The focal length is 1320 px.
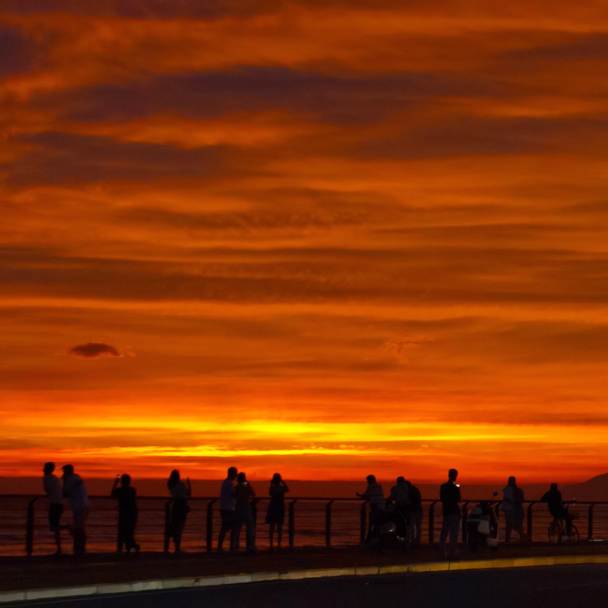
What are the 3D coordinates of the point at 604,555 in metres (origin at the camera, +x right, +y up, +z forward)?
(7.48, -6.25, 32.78)

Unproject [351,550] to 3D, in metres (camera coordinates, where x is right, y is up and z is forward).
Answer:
(1.18, -6.10, 32.62)

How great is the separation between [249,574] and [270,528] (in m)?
9.49

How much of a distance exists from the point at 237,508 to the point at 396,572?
17.4 feet

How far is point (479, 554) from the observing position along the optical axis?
31625 millimetres

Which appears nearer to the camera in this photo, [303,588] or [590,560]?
[303,588]

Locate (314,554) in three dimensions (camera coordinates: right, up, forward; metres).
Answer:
(0.24, -5.72, 30.06)

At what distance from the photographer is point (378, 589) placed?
21.3 meters

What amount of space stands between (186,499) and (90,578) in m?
8.04

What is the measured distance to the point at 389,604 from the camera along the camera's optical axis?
18.4 metres

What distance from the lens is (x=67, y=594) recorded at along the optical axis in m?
19.3

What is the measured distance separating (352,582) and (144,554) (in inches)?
289

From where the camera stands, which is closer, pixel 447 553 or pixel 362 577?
pixel 362 577

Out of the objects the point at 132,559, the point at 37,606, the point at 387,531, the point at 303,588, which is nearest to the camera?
the point at 37,606

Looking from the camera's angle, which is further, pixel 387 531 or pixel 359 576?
pixel 387 531

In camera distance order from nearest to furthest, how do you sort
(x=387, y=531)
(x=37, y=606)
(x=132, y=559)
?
(x=37, y=606) < (x=132, y=559) < (x=387, y=531)

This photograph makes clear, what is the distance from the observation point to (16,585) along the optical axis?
1986 cm

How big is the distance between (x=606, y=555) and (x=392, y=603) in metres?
15.6

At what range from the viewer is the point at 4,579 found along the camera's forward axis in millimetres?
21000

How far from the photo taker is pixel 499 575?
2545 cm

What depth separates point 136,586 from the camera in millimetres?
20594

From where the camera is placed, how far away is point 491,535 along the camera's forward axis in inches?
1316

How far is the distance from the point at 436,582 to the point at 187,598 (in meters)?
5.57
